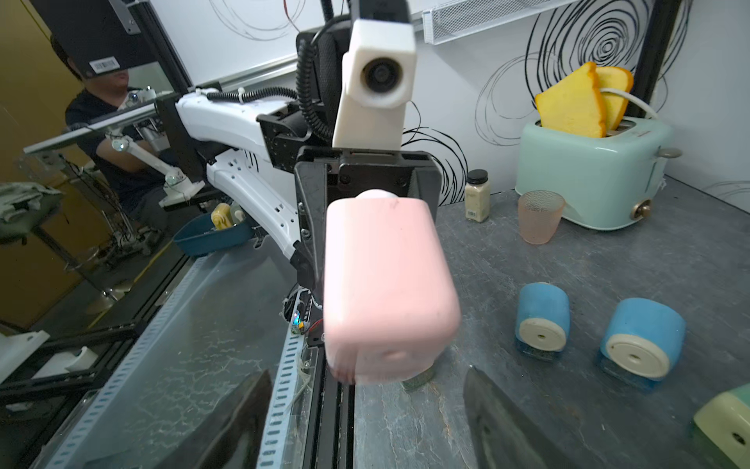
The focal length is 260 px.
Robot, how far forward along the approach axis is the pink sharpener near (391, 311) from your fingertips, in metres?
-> 0.009 metres
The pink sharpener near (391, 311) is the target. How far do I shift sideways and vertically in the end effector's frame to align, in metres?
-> 0.008 metres to the right, then 0.023 metres up
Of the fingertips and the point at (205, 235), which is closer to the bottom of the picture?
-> the fingertips
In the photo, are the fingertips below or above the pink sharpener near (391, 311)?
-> below
